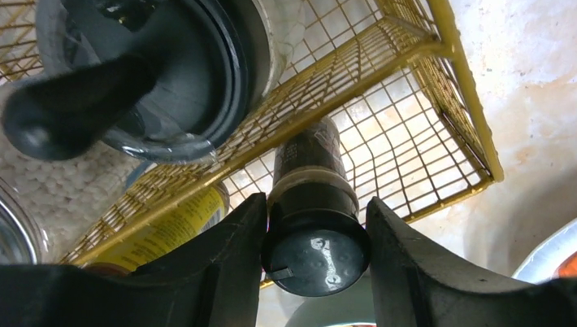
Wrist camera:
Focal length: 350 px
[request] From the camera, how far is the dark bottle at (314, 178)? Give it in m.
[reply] Depth: 0.139 m.
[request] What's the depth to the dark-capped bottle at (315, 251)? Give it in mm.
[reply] About 121 mm from the camera.
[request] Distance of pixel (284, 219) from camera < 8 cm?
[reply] No
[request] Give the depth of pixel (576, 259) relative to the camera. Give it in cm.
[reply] 25.7 cm or so.
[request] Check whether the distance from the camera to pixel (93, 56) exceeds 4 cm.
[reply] Yes
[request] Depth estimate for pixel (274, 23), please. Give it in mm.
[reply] That's 120 mm.
